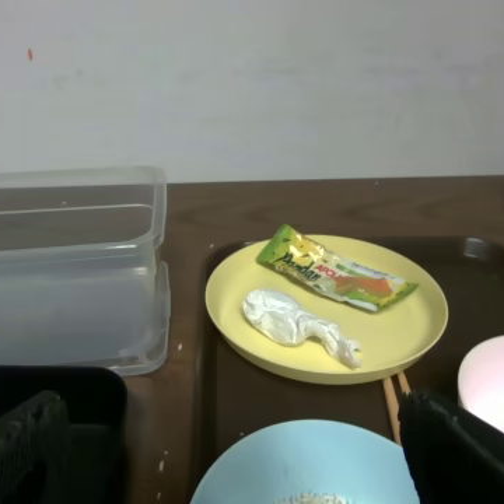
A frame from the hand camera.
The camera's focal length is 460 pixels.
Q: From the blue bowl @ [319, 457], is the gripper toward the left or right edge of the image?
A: Left.
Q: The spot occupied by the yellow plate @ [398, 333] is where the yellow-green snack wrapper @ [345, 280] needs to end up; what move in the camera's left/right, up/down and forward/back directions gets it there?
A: 30 mm right; 38 mm down; 44 mm back.
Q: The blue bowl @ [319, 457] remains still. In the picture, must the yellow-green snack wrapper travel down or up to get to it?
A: Down.
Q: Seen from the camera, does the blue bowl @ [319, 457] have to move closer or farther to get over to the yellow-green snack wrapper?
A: Farther.
